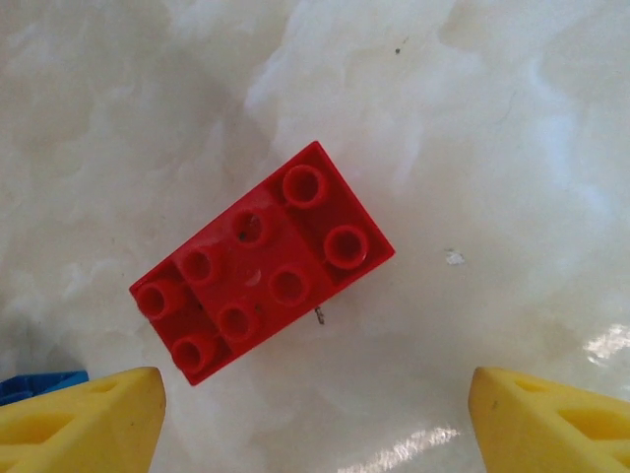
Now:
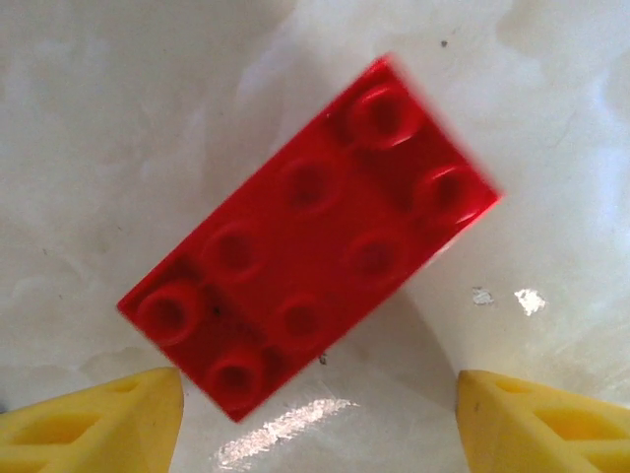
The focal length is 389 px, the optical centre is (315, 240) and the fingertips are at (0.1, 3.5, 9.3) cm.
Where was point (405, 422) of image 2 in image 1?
[398, 378]
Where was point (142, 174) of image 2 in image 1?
[178, 175]
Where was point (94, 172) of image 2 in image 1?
[147, 176]
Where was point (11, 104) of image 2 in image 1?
[93, 134]
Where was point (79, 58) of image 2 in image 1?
[137, 96]
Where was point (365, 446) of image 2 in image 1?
[365, 401]
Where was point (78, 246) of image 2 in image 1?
[135, 234]
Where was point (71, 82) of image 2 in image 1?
[132, 113]
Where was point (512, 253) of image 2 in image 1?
[476, 218]
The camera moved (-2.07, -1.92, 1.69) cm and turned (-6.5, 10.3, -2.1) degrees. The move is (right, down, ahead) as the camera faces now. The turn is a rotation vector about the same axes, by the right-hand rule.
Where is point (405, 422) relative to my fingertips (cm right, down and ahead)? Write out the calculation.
In image 1: (398, 378)
Lens distortion: small
Without the rotation = (398, 378) rotated by (6.5, -10.3, 2.1) degrees = (321, 329)
Parallax in y = 329 - 422 = -93 px
Pixels from centre = 329 - 240 = 89 px
Depth = (focal length * move down - pixels from centre * move ahead) / parallax = (389 * (-1.92) - 89 * 1.69) / (-93) = (-746.88 - 150.41) / (-93) = -897.29 / (-93) = 9.6 cm
Right of the camera = (x - centre x) * depth / focal length = (405 - 315) * 9.6 / 389 = 2.2 cm
Down from the camera = (y - centre y) * depth / focal length = (422 - 240) * 9.6 / 389 = 4.5 cm
Offset = (right, down, depth) - fingertips = (2.2, 4.5, 9.6) - (0.1, 3.5, 9.3) = (2.1, 1.0, 0.3) cm
Between the fingers? maybe
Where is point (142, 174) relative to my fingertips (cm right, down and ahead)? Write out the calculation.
In image 1: (178, 175)
Lens distortion: small
Without the rotation = (178, 175) rotated by (6.5, -10.3, 2.1) degrees = (91, 114)
Parallax in y = 114 - 174 = -60 px
Pixels from centre = 114 - 240 = -126 px
Depth = (focal length * move down - pixels from centre * move ahead) / parallax = (389 * (-1.92) - (-126) * 1.69) / (-60) = (-746.88 - (-212.94)) / (-60) = -533.94 / (-60) = 8.9 cm
Right of the camera = (x - centre x) * depth / focal length = (142 - 315) * 8.9 / 389 = -4.0 cm
Down from the camera = (y - centre y) * depth / focal length = (174 - 240) * 8.9 / 389 = -1.5 cm
Offset = (right, down, depth) - fingertips = (-4.0, -1.5, 8.9) - (0.1, 3.5, 9.3) = (-4.1, -5.0, -0.4) cm
Between the fingers? no
